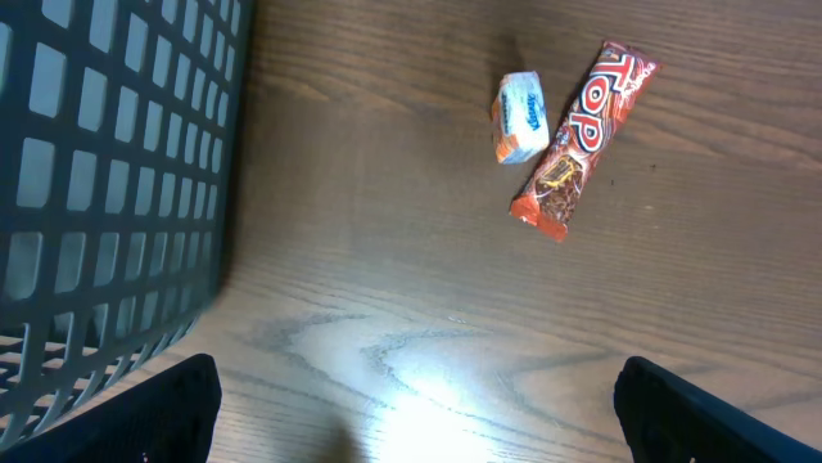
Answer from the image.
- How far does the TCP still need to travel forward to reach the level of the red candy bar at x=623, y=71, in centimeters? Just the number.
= 29.2
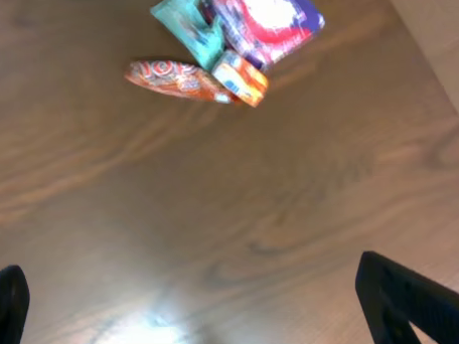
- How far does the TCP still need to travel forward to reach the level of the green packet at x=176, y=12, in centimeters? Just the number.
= 43.2
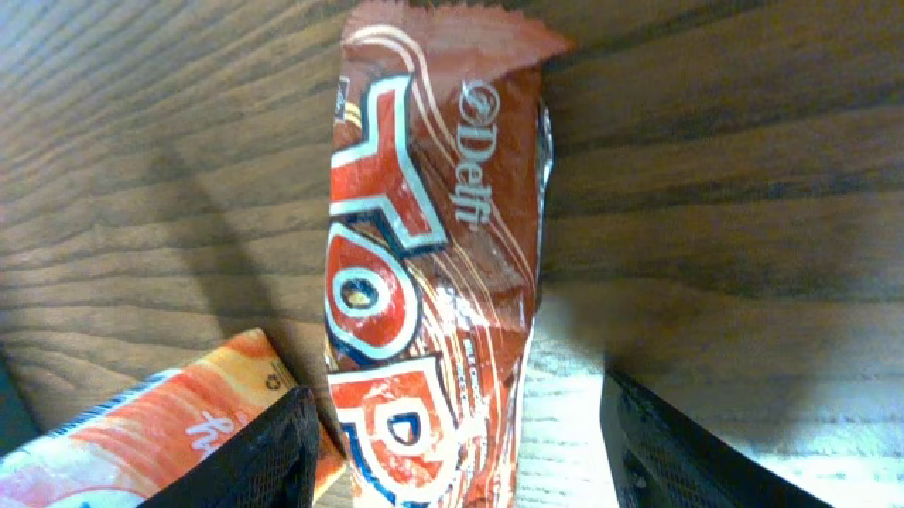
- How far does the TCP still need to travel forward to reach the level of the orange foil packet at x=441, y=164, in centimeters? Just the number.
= 0.6
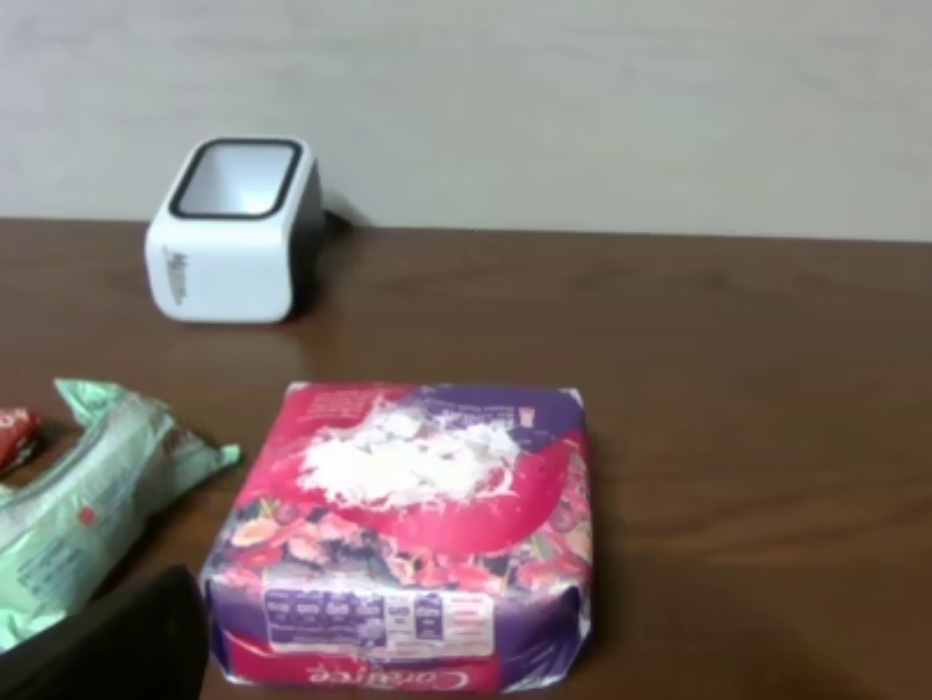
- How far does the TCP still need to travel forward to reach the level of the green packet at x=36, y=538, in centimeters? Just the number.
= 14.3
